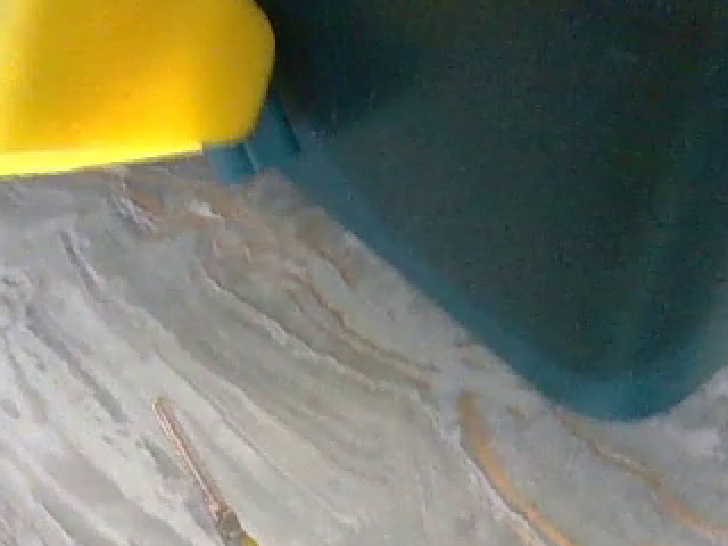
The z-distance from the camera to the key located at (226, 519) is 17.0 cm.
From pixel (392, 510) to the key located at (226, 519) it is 3.2 cm.
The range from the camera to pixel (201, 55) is 10.4 cm.
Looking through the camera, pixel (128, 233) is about 21.2 cm away.
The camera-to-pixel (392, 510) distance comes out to 16.6 cm.
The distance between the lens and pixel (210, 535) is 17.4 cm.
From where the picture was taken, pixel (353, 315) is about 18.5 cm away.
